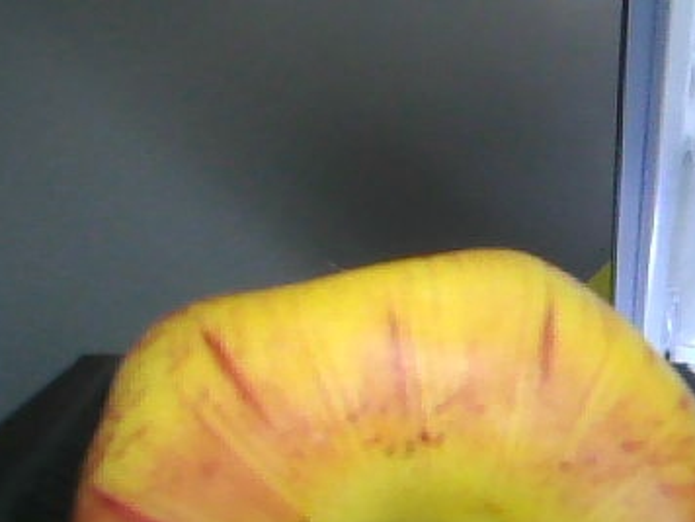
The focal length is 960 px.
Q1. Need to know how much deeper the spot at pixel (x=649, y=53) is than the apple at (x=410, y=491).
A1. 49.4cm

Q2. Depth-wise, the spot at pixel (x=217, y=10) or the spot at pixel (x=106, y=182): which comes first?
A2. the spot at pixel (x=106, y=182)

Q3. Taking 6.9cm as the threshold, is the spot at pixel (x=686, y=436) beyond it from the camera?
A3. yes

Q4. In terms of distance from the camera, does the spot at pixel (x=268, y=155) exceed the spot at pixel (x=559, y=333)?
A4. yes

